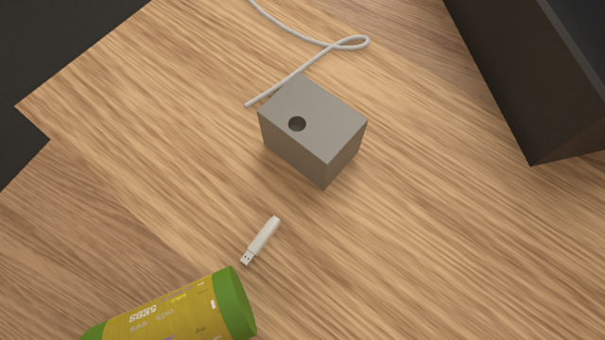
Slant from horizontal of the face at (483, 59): 90°
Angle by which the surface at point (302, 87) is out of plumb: 90°
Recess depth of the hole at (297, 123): 1.4 centimeters
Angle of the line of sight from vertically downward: 23°
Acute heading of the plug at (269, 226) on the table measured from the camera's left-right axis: 55°
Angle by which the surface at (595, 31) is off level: 0°
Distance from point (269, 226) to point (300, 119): 10.4 centimeters
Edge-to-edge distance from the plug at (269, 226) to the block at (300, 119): 5.2 centimeters
